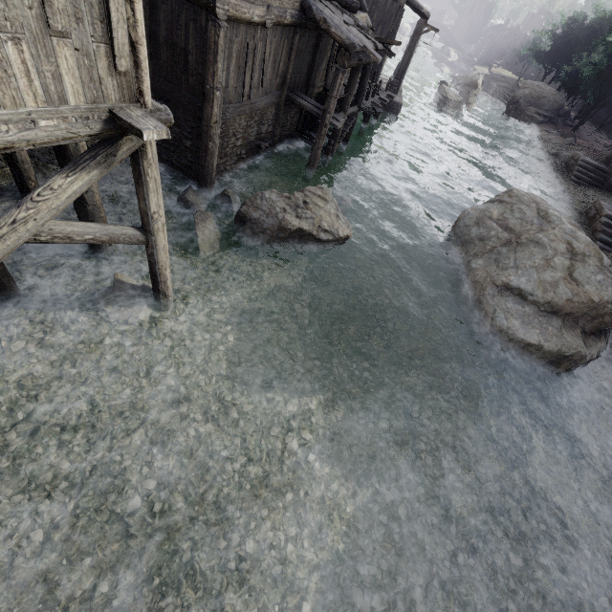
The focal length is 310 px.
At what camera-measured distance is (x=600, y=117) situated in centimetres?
5628

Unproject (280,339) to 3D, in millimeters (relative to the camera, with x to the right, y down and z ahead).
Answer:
(-698, 935, 8430)

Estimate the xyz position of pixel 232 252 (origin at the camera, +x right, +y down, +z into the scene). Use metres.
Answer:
(-2.36, -1.71, 9.88)

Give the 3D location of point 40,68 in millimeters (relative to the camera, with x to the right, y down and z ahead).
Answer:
(-2954, -2645, 3406)

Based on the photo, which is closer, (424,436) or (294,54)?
(424,436)

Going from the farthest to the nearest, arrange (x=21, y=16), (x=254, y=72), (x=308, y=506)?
1. (x=254, y=72)
2. (x=308, y=506)
3. (x=21, y=16)

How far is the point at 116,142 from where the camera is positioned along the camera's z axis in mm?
4605

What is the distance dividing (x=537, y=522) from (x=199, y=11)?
15.0 metres

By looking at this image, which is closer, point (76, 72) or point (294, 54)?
point (76, 72)

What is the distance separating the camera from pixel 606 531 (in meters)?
7.24

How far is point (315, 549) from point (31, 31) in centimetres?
831

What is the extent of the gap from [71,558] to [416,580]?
588cm

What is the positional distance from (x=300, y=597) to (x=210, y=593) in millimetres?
1491

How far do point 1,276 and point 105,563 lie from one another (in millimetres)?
5609

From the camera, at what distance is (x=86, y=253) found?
7.95m

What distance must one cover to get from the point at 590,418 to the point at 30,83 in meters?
14.7

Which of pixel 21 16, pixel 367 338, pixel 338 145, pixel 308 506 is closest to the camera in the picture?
pixel 21 16

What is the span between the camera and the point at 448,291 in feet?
40.7

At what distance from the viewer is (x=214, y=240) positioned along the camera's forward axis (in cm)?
962

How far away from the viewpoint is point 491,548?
6.48m

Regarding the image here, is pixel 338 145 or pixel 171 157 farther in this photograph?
pixel 338 145

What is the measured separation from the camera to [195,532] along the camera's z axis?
529 cm

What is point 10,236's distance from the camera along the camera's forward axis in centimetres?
396
